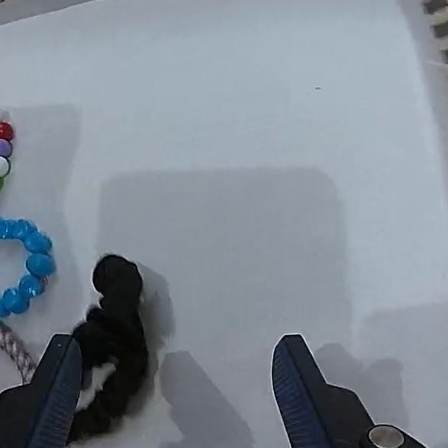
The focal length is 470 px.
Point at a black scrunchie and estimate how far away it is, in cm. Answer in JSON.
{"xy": [111, 332], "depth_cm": 15.9}
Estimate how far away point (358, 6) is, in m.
0.18
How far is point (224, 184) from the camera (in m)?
0.18
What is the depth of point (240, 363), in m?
0.16
